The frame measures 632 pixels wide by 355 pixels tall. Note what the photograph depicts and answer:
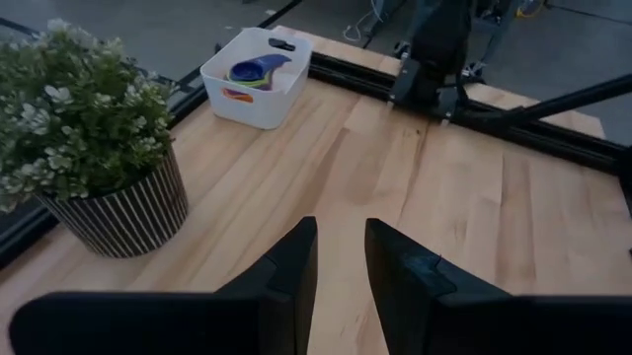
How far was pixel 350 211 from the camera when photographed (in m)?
0.447

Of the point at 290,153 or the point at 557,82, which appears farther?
the point at 557,82

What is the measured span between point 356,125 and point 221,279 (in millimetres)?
351

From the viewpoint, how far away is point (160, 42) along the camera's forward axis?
7.642 feet

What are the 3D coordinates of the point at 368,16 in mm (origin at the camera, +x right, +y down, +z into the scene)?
(452, -1473, 2836)

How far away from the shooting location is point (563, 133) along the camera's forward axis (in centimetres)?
59.0

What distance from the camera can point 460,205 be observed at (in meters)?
0.475

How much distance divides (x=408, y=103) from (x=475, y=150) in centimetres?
14.9

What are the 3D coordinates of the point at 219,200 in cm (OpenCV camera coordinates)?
(-13.5, 2.7, 43.7)

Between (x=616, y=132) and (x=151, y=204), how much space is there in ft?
8.976

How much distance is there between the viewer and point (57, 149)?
23.2 centimetres

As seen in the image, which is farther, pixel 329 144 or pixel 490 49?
pixel 490 49

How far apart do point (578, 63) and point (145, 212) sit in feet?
11.892

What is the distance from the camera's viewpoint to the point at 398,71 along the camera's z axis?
711 mm

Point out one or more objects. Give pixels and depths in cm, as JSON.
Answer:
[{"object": "basket", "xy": [248, 106], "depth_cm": 51.3}, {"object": "measuring cups", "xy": [255, 71], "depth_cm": 53.2}]

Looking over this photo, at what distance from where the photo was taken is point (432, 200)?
0.475 meters

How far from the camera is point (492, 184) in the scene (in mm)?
511

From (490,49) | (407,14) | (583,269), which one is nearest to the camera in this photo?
(583,269)
